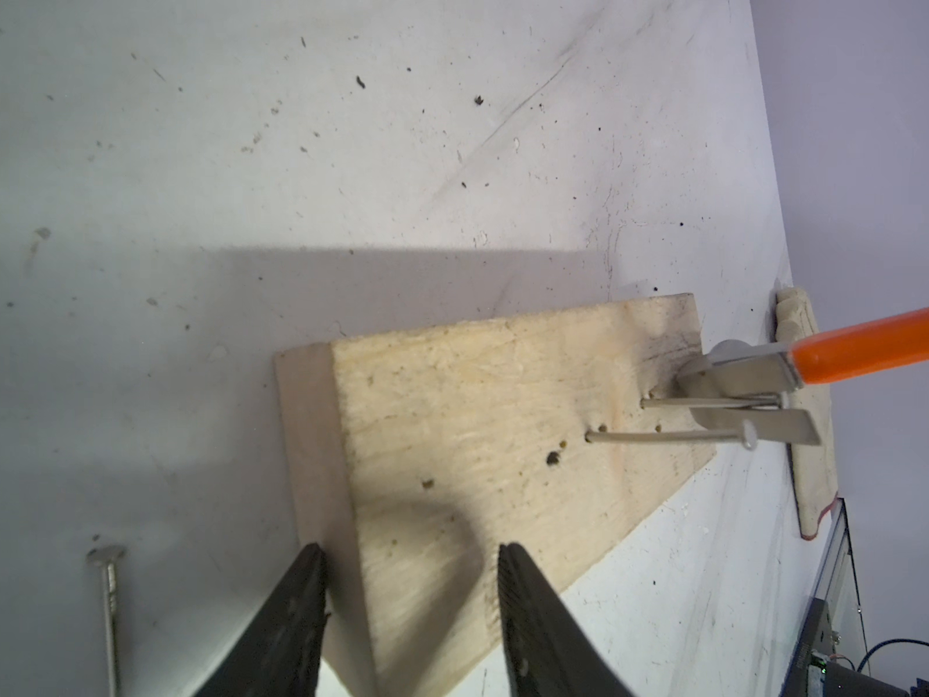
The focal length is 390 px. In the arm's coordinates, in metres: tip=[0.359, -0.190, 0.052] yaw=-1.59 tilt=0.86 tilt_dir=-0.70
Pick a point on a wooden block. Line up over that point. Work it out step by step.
Wooden block: at (441, 456)
Going straight down, the gripper lands at: (419, 565)
Offset right in the image ≈ 0.004 m
Offset up in the image ≈ 0.024 m
Image right, in the arm's axes = (cos(yaw), sin(yaw)) = (cos(-1.59), sin(-1.59)) = (-0.019, -1.000)
Image up, in the arm's axes = (-sin(yaw), cos(yaw)) = (1.000, -0.019)
Move = offset right · image right + offset up · image up = 0.004 · (-0.019, -1.000) + 0.024 · (1.000, -0.019) = (0.024, -0.004) m
New position = tip + move = (0.359, -0.190) + (0.024, -0.004) = (0.383, -0.194) m
Distance to move = √(0.024² + (-0.004)²) = 0.024 m
Lined up to begin with (within 0.02 m)? 0.024 ≥ 0.02, so no
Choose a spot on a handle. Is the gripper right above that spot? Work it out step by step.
Handle: at (840, 359)
Going straight down, the gripper lands at: (419, 565)
Offset right in the image ≈ 0.146 m
Offset up in the image ≈ 0.052 m
Image right, in the arm's axes = (cos(yaw), sin(yaw)) = (cos(-1.59), sin(-1.59)) = (-0.019, -1.000)
Image up, in the arm's axes = (-sin(yaw), cos(yaw)) = (1.000, -0.019)
Move = offset right · image right + offset up · image up = 0.146 · (-0.019, -1.000) + 0.052 · (1.000, -0.019) = (0.049, -0.147) m
New position = tip + move = (0.359, -0.190) + (0.049, -0.147) = (0.408, -0.337) m
Distance to move = √(0.049² + (-0.147)²) = 0.155 m
Lined up (within 0.02 m)? 0.155 ≥ 0.02, so no
